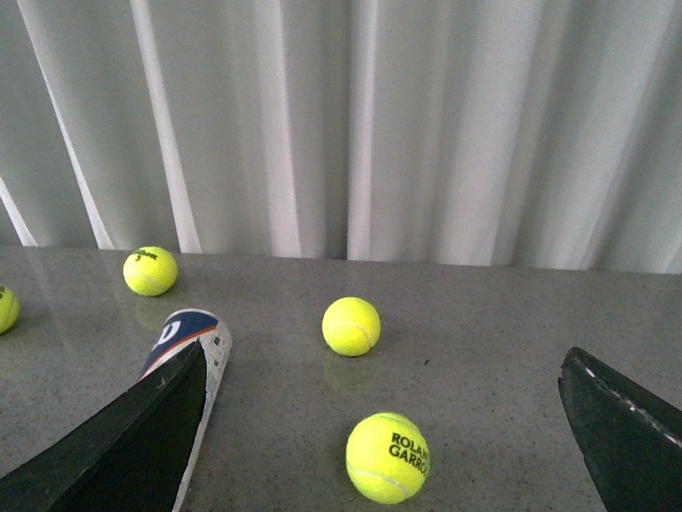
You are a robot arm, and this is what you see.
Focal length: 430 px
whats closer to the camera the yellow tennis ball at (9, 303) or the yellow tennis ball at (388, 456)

The yellow tennis ball at (388, 456)

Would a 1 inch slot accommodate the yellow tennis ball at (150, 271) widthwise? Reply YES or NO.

NO

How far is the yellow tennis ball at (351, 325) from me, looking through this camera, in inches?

16.8 inches

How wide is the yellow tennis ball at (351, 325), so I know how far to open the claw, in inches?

2.4 inches

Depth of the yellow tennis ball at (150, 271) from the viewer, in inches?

20.8 inches

